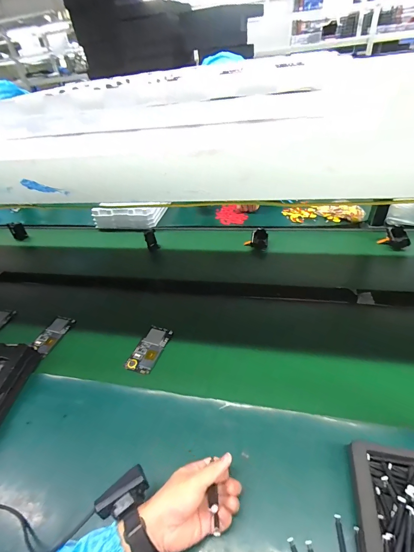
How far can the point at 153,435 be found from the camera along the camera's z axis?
518 millimetres

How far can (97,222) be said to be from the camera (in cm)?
108.9

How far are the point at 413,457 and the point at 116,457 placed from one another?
0.483 m

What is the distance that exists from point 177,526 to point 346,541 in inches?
8.89

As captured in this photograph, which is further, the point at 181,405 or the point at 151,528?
the point at 181,405

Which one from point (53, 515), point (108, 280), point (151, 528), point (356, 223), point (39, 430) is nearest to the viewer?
point (151, 528)

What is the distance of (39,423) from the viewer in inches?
22.06

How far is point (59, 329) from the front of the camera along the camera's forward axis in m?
0.736

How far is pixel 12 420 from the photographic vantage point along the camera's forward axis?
558mm

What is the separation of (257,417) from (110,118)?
1.733 feet

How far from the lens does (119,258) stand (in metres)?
1.509

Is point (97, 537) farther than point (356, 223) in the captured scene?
No

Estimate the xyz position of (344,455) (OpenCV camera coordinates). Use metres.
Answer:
(0.218, 0.283, 0.446)

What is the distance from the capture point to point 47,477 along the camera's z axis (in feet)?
1.624

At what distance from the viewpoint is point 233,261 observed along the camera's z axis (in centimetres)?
95.4

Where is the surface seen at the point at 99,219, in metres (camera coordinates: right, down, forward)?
(-0.413, -0.218, 1.089)

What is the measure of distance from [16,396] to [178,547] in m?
0.439

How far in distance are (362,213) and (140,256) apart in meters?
0.998

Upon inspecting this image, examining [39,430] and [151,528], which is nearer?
[151,528]

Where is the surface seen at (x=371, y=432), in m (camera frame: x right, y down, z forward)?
(0.269, 0.258, 0.464)

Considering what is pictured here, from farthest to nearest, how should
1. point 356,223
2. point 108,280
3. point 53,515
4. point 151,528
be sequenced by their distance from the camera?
point 108,280 > point 356,223 > point 53,515 > point 151,528

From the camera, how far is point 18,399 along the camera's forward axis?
1.933 feet

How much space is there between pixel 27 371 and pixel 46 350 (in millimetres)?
84
